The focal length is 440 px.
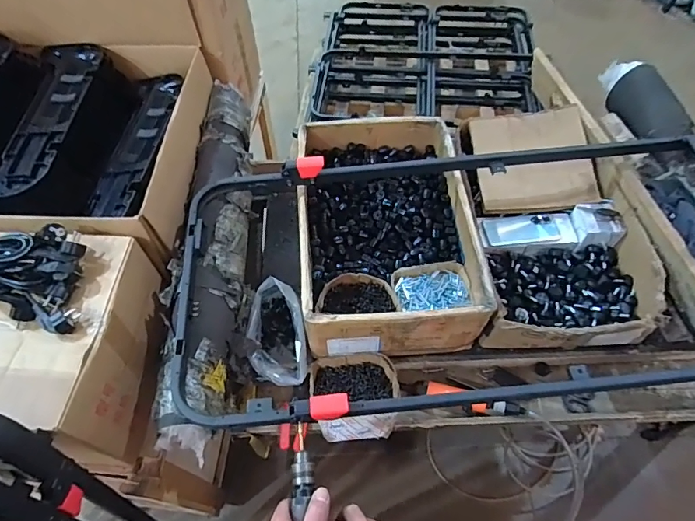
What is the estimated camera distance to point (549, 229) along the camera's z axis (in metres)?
1.037

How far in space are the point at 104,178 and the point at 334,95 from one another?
1619 millimetres

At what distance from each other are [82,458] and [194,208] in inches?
18.47

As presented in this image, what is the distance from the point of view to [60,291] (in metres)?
0.708

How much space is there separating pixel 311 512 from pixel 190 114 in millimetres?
844

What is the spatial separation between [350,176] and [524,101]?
167.1 cm

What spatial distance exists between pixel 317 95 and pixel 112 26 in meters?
1.139

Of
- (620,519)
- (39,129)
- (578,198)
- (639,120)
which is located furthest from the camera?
(620,519)

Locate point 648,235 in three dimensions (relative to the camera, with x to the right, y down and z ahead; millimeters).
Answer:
(636, -53, 952)

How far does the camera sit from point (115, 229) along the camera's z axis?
0.789 metres

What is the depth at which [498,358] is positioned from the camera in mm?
959

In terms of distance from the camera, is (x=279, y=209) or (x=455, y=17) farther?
(x=455, y=17)

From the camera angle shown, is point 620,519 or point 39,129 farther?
point 620,519

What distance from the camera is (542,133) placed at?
109.8cm

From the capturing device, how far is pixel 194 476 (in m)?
1.283

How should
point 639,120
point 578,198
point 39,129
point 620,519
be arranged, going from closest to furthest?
point 39,129 < point 578,198 < point 639,120 < point 620,519

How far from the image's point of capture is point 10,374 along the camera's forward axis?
0.647m

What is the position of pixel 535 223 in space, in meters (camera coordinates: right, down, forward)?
(0.436, -0.085, 1.037)

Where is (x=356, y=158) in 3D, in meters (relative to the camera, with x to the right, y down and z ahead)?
(0.022, -0.256, 1.111)

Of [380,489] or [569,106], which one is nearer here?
[569,106]

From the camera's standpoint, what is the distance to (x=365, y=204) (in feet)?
3.478

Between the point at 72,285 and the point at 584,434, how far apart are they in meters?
1.600

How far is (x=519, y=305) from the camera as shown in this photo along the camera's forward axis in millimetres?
958
